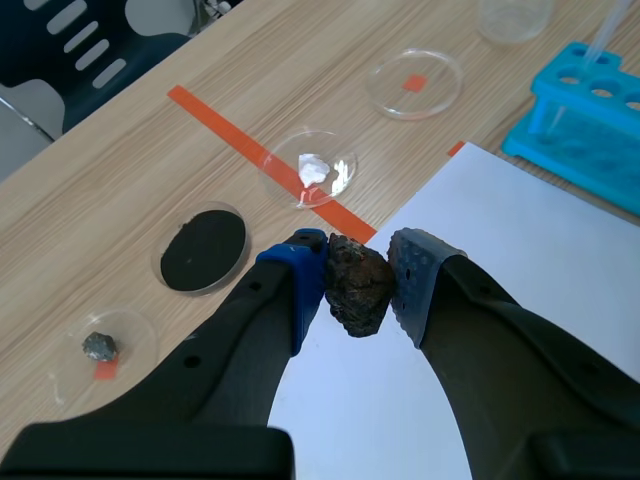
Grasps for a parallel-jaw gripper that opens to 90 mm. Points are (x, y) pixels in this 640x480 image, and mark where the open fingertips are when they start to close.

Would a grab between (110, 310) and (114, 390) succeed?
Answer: Yes

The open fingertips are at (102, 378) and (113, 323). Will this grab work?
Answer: Yes

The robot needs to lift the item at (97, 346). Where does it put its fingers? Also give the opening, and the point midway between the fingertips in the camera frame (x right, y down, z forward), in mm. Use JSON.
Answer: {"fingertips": [[94, 374], [121, 324]], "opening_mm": 42, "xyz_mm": [-173, 82, 314]}

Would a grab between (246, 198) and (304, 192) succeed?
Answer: No

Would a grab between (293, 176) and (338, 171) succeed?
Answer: Yes

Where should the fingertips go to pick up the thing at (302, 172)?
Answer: [[290, 182], [340, 164]]

